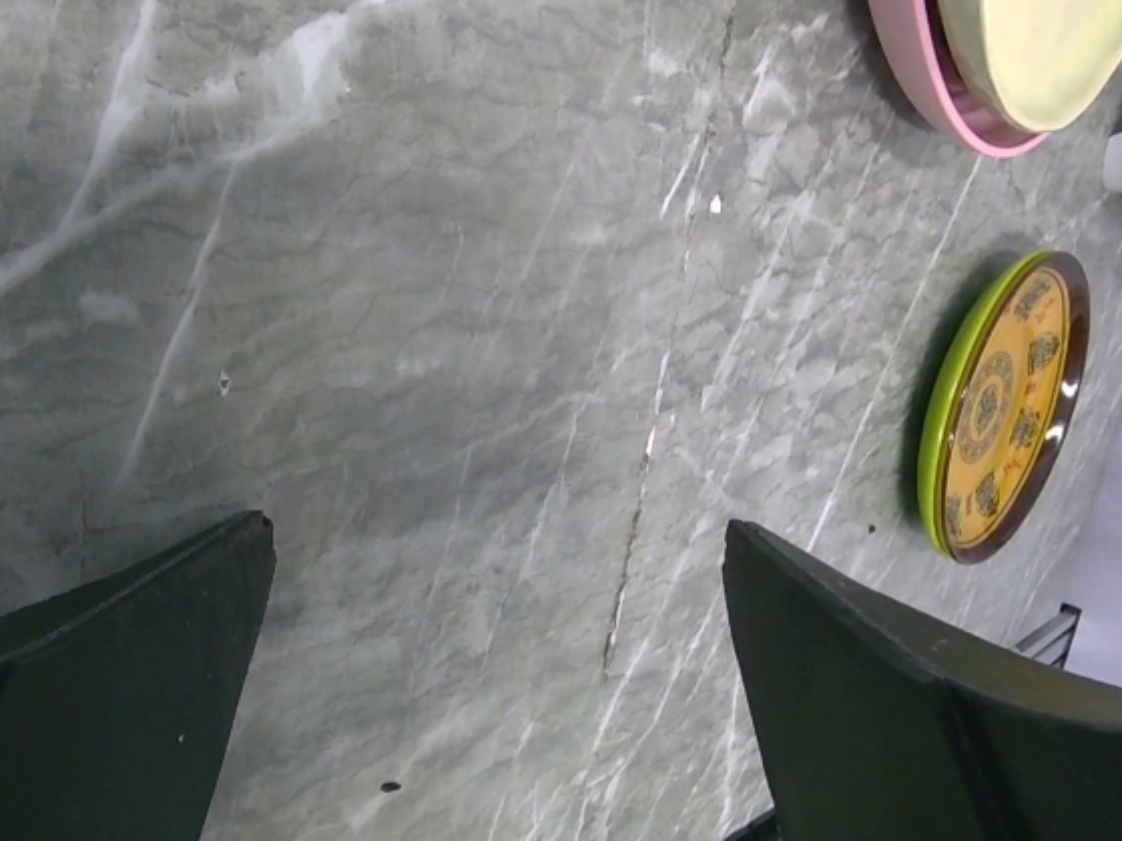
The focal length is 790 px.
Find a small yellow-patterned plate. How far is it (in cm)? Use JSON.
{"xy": [1004, 394], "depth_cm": 38.8}
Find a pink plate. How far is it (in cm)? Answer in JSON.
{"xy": [916, 49], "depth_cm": 21.6}
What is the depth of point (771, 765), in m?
0.119
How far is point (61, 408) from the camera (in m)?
0.126
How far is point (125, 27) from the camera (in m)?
0.117
